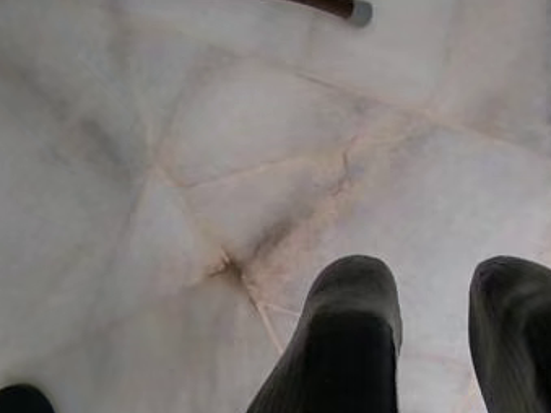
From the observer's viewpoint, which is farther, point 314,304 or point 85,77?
point 85,77

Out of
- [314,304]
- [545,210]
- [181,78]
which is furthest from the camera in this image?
[181,78]

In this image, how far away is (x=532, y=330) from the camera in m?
0.07

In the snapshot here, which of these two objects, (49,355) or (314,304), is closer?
(314,304)

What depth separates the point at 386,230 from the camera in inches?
26.43

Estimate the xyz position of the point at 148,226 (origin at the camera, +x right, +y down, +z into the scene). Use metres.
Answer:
(-0.132, 0.023, 0.711)

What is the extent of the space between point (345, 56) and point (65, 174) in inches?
12.93

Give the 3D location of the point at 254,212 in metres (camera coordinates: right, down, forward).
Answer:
(-0.020, 0.007, 0.696)

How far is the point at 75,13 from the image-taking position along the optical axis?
77.7 cm

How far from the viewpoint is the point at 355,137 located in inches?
27.38

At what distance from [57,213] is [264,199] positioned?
22.4 cm

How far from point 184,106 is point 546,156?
0.39 meters

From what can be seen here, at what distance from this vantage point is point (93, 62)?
760 mm

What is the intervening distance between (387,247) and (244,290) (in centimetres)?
15.3

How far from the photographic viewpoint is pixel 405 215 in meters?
0.67

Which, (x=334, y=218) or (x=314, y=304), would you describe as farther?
(x=334, y=218)

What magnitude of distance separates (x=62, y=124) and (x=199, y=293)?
24.5cm

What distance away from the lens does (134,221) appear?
2.342ft

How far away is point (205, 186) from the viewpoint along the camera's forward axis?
0.71m

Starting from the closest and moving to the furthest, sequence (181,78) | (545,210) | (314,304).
(314,304)
(545,210)
(181,78)

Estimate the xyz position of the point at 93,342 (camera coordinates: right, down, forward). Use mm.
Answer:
(-186, 141, 694)

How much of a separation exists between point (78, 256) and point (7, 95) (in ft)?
0.68

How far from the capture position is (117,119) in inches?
29.18
